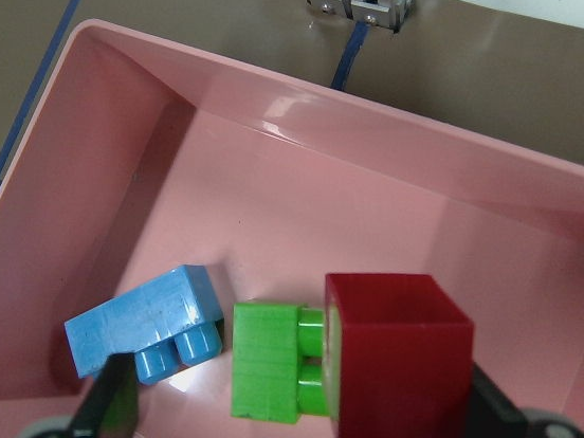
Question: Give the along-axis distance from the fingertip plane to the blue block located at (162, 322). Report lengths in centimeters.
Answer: 13.7 centimetres.

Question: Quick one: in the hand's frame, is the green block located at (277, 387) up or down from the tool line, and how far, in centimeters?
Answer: Down by 6.6 centimetres.

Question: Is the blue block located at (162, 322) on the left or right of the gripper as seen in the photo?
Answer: Left.

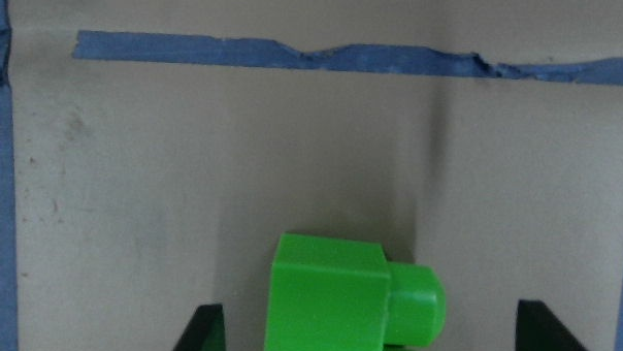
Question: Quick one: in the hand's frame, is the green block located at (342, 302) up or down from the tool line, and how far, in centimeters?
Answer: Up by 0.8 centimetres.

